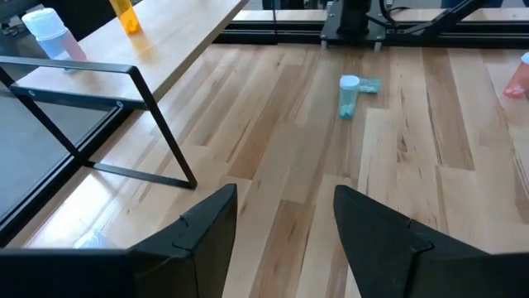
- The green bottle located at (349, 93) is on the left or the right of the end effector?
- right
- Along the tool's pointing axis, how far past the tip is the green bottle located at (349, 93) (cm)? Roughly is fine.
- 29 cm
